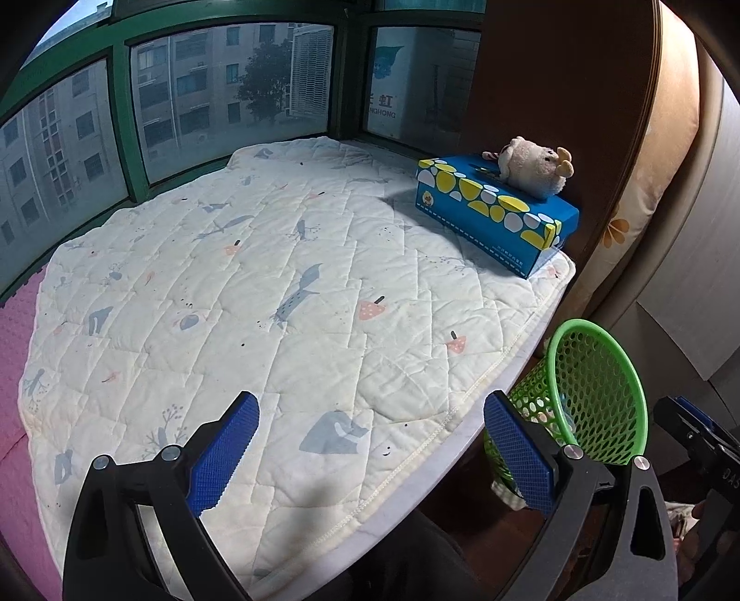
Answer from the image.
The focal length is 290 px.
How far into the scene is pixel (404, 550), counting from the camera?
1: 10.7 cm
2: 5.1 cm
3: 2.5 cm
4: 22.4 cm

4

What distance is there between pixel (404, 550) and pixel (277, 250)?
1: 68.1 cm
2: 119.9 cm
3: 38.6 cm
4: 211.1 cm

3

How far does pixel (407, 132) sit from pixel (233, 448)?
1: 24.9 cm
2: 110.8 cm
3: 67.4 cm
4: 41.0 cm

2

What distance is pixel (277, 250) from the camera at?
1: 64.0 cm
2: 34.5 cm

2

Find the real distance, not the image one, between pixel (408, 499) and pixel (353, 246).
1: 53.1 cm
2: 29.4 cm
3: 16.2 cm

2

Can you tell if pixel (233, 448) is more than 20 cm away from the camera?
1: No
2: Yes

1

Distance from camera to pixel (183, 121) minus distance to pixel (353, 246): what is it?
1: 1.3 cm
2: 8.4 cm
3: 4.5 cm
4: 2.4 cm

2

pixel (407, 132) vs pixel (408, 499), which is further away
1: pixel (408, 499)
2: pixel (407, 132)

2

